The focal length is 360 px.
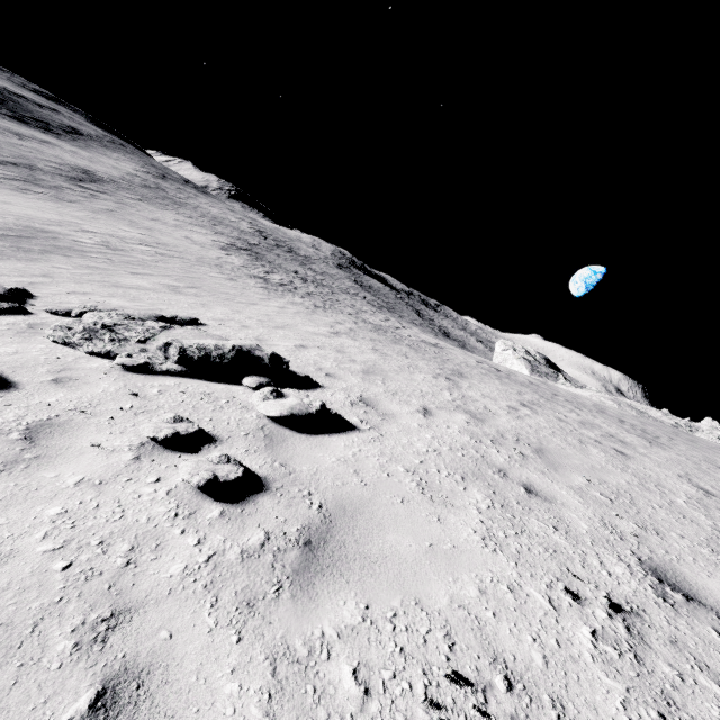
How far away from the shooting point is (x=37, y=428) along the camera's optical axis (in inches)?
137

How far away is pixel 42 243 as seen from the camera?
15078mm

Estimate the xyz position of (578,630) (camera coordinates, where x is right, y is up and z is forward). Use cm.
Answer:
(153, -189, 252)

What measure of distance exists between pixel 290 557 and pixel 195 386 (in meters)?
3.46

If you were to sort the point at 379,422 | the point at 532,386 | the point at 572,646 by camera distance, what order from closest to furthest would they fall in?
the point at 572,646, the point at 379,422, the point at 532,386

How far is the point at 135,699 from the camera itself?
1.63 m

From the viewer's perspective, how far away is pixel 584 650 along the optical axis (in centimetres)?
237

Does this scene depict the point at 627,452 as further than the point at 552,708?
Yes

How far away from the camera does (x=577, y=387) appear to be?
4328 cm

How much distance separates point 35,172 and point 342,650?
155 feet

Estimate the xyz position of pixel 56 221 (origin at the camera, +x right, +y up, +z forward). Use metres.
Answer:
(-17.76, 8.14, 21.09)

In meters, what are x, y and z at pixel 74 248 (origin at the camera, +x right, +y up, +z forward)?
(-12.81, 5.03, 16.17)

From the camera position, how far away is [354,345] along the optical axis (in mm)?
11578

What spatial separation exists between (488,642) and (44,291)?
1119 cm

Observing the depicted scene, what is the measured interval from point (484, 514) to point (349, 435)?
187 cm

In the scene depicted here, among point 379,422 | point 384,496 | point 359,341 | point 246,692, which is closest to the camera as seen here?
point 246,692

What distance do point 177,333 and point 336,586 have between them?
542 centimetres

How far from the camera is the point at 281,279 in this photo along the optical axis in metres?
32.1

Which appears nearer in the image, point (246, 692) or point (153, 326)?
point (246, 692)

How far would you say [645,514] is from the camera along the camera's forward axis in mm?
4426

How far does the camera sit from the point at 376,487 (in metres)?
3.70

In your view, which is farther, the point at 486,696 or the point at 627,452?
the point at 627,452

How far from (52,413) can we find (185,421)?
133cm
